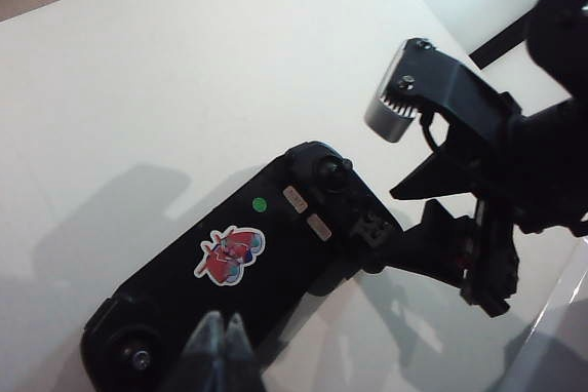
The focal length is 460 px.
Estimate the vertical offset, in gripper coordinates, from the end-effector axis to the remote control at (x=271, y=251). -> 0.126 meters down
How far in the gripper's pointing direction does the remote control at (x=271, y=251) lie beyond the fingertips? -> roughly 0.168 meters
